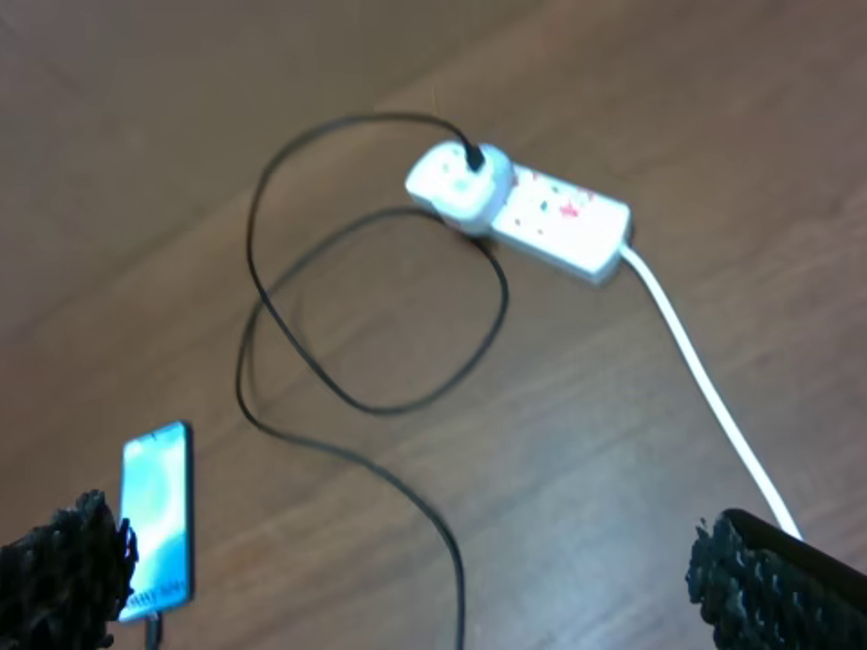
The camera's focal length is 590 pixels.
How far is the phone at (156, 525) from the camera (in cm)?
50.5
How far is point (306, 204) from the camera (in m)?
0.617
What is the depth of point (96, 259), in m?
0.675
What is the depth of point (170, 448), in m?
0.531
